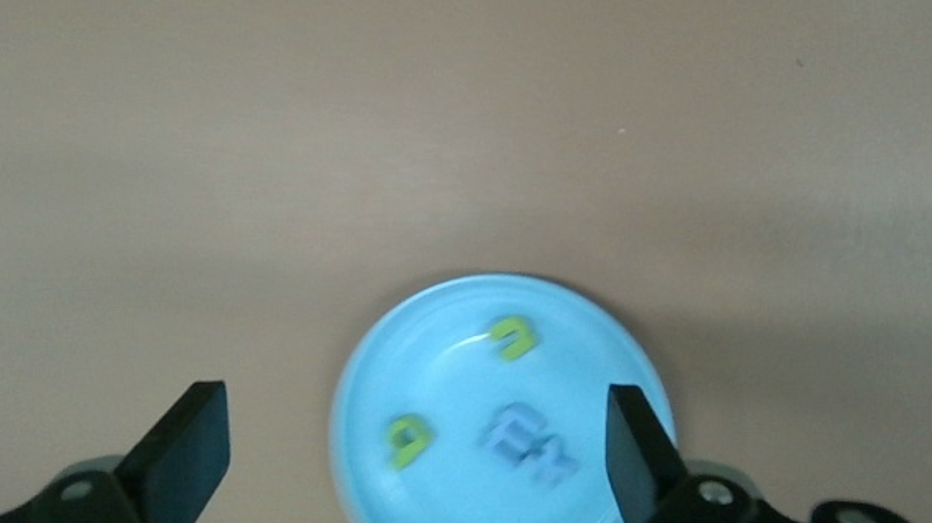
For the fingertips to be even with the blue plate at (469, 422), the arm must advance 0.22 m.
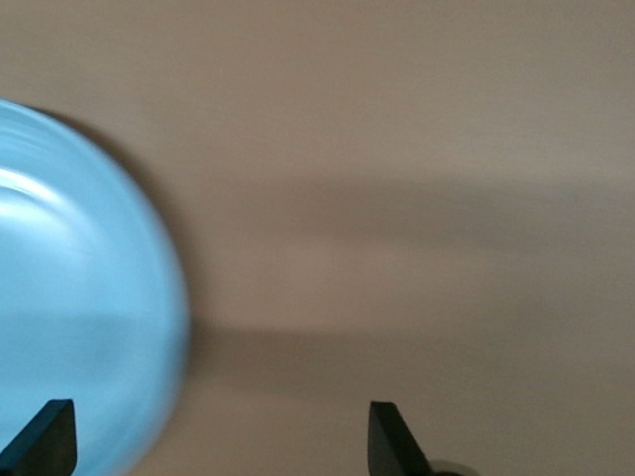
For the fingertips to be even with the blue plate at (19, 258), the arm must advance 0.07 m.
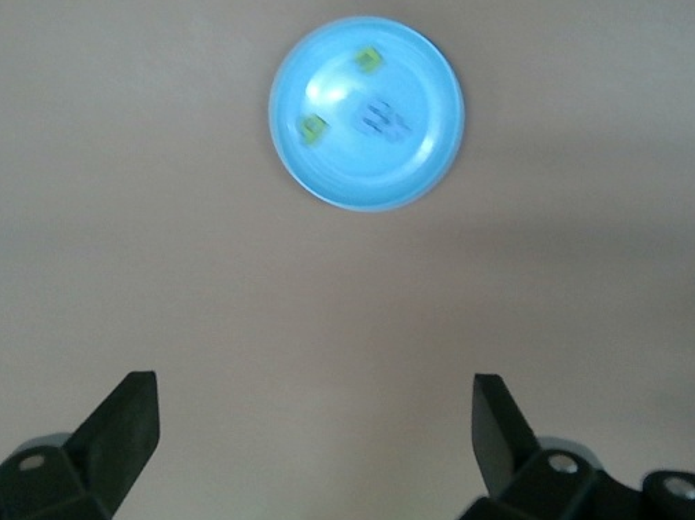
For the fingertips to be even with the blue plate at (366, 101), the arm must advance 0.42 m.
